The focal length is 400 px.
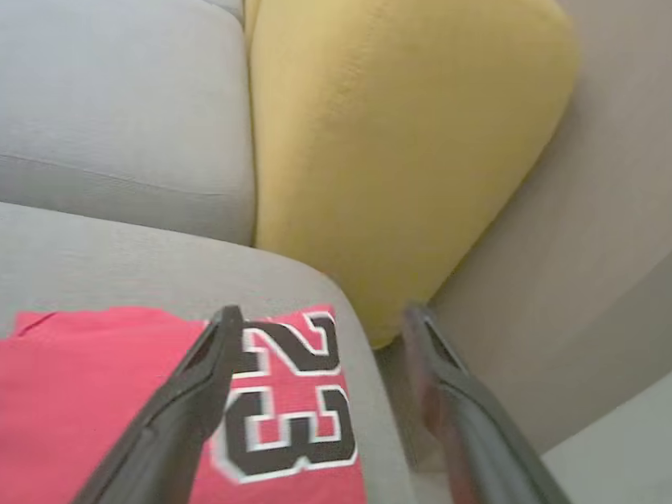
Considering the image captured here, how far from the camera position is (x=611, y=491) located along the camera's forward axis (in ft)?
1.996

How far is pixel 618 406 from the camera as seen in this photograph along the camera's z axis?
0.622 m

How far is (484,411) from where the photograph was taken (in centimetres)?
7.2

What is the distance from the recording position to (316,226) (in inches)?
20.22

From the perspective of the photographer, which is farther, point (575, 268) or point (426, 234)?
point (426, 234)

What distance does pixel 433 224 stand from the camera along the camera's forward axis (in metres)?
0.541

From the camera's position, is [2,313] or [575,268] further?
[575,268]

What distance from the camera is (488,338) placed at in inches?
21.86

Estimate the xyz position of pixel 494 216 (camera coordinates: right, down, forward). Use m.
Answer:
(0.223, -0.049, 0.576)

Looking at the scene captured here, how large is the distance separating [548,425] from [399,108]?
52.9 cm

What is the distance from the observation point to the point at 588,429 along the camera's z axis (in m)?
0.657

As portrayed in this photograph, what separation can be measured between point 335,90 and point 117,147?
303 mm

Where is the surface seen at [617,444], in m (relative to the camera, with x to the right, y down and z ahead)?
(0.450, 0.308, 0.618)

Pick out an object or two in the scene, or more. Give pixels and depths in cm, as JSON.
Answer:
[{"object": "yellow backrest", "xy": [395, 124], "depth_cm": 44.7}]

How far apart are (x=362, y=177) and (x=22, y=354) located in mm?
373

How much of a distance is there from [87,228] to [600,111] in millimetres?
571

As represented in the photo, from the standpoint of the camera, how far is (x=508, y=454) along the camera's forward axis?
63mm

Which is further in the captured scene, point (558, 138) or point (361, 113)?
point (558, 138)
